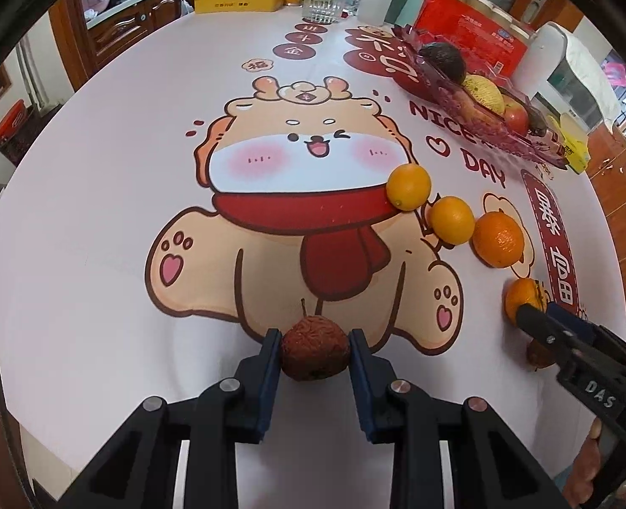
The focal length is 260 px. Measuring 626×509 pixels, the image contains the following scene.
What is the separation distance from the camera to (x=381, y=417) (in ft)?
0.203

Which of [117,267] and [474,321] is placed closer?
[117,267]

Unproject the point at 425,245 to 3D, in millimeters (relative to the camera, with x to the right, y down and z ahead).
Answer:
(79, -7, 171)

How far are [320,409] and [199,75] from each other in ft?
1.066

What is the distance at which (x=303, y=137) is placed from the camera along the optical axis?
192 millimetres

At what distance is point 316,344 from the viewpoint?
10.2cm

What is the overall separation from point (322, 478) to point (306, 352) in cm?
8.4

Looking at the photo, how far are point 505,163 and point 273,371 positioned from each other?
0.348 meters

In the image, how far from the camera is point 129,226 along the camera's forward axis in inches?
5.55

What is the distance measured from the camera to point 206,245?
5.72 inches

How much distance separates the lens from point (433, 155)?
0.215 m

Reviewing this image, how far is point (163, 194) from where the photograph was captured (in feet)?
0.504

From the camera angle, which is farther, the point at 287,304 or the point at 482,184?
the point at 482,184

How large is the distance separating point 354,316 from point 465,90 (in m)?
0.208

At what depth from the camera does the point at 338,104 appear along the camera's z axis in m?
0.220

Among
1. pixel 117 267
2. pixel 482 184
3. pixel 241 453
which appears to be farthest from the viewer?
pixel 482 184

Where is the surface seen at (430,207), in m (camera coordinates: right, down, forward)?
(0.092, -0.038, 0.186)

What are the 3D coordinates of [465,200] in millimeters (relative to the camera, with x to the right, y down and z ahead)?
(136, -50, 200)

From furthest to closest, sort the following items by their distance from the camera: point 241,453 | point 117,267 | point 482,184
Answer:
point 482,184 → point 117,267 → point 241,453

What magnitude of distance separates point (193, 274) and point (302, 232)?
0.070 metres

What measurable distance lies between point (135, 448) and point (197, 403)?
0.081ft

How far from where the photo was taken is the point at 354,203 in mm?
174

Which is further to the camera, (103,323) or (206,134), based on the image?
(206,134)
